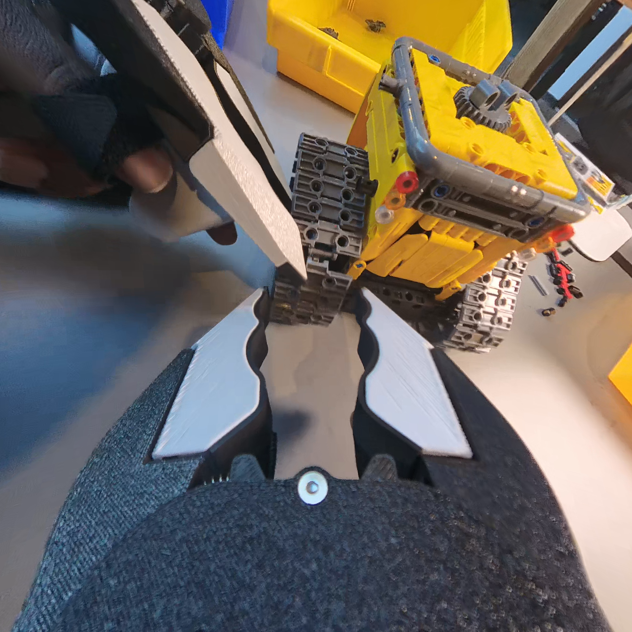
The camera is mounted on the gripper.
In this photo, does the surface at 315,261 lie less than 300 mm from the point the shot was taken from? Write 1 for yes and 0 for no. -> 1
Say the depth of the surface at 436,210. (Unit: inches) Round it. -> About 4 in.
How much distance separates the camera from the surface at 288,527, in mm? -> It's roughly 46 mm from the lens.
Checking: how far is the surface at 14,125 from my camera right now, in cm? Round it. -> Estimated at 10 cm.
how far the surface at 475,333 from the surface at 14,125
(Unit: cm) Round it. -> 24 cm
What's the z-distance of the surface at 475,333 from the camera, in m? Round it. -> It's 0.17 m away.
